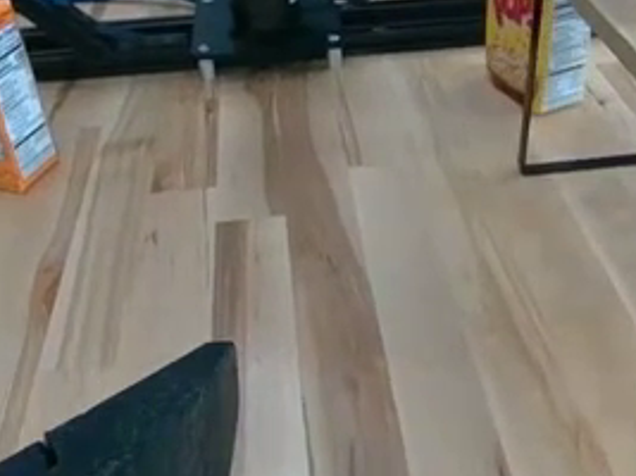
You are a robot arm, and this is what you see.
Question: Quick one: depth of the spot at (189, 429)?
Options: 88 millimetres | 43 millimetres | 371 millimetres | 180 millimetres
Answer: 88 millimetres

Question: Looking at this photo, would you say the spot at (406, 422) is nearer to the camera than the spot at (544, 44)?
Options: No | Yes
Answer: Yes

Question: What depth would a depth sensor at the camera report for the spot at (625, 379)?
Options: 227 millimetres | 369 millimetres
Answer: 369 millimetres

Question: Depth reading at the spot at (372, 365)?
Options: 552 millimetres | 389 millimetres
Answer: 389 millimetres

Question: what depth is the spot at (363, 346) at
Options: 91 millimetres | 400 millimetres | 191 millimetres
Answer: 400 millimetres

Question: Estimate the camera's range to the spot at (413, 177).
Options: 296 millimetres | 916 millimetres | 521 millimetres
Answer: 521 millimetres

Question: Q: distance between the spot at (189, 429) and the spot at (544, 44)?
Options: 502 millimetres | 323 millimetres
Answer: 502 millimetres

